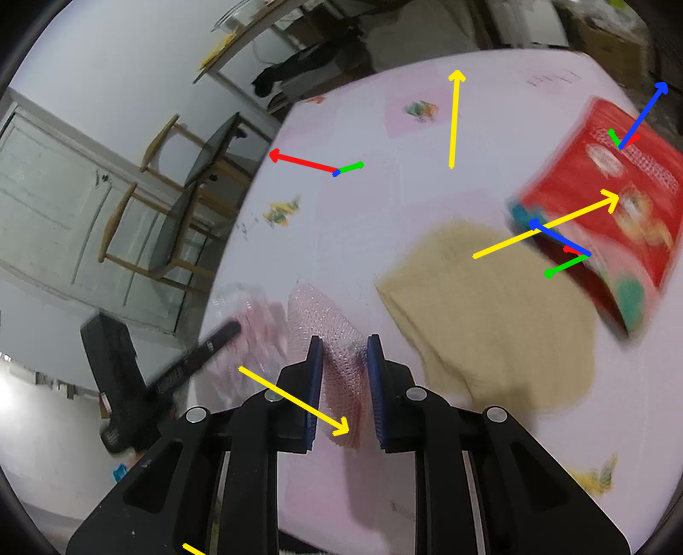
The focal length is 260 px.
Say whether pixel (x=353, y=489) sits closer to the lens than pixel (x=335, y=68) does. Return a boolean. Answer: True
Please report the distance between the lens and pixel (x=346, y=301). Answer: 23.3 centimeters
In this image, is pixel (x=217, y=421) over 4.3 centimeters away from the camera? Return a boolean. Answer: True
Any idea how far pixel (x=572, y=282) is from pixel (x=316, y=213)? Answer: 26.7 centimeters
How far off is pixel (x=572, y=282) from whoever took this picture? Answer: 13.3 centimeters
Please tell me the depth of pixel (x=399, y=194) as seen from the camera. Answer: 24.4 centimeters
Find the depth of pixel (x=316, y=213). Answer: 29.9 centimeters
